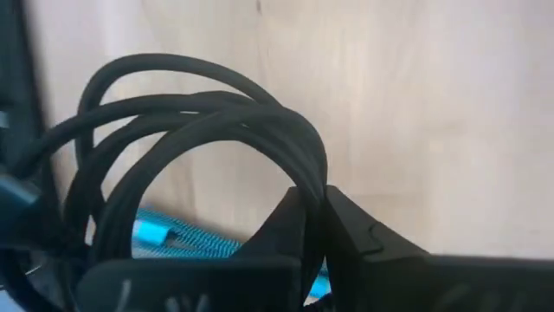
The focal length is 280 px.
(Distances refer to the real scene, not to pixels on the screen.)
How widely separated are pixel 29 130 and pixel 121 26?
87 mm

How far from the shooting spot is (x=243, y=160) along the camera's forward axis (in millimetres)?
169

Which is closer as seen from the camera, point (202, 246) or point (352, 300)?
point (352, 300)

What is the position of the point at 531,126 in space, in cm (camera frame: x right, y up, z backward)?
(14.3, 1.7, -15.6)

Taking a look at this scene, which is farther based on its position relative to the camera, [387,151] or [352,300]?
[387,151]

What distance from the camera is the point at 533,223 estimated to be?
6.38 inches

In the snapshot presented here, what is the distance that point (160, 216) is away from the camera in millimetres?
173

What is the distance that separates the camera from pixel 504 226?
16.3 centimetres

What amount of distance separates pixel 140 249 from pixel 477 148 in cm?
20.5

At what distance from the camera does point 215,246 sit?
0.168 m

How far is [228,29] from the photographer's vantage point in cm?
16.1

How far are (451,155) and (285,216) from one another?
130mm

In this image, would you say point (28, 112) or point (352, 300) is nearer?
point (352, 300)

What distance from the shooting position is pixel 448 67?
0.155 meters

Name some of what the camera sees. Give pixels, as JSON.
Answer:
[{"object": "black coiled cable", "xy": [191, 113]}]

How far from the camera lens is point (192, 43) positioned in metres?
0.164

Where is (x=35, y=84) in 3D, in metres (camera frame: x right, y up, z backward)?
(-0.152, 0.045, -0.175)

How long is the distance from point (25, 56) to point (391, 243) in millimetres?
225
